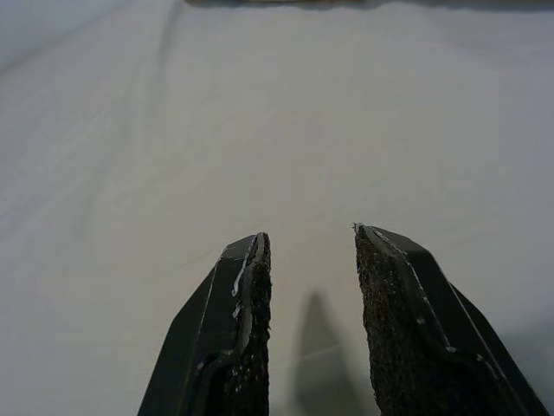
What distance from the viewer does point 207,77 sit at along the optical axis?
1.141 ft

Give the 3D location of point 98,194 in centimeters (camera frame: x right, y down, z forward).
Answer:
(-15.2, -1.1, 29.4)

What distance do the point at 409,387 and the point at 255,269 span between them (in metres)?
0.039

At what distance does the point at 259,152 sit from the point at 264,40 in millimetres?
166

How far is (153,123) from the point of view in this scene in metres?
0.335

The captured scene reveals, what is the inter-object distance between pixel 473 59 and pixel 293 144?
119mm

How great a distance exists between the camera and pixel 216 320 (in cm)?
6.6

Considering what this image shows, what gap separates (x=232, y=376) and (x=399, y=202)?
132 millimetres

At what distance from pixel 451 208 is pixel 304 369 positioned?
9.5 centimetres

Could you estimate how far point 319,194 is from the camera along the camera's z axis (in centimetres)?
19.4

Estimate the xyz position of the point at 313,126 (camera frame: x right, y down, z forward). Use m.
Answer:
(0.022, -0.053, 0.232)

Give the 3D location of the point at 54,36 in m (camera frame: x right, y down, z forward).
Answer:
(-0.566, -0.431, 0.884)

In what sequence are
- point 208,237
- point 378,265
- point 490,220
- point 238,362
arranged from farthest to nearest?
point 208,237, point 490,220, point 378,265, point 238,362

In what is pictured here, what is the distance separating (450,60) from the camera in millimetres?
217

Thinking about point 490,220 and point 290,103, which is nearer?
point 490,220

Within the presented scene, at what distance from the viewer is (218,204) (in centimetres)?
22.2

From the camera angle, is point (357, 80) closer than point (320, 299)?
No

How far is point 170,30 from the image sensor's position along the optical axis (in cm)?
50.3

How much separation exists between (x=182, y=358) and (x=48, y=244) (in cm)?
27.2

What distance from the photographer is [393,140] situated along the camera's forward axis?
197 millimetres

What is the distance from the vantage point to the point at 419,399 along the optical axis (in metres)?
0.065

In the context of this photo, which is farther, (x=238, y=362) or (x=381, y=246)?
(x=381, y=246)

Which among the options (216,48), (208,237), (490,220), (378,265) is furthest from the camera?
(216,48)
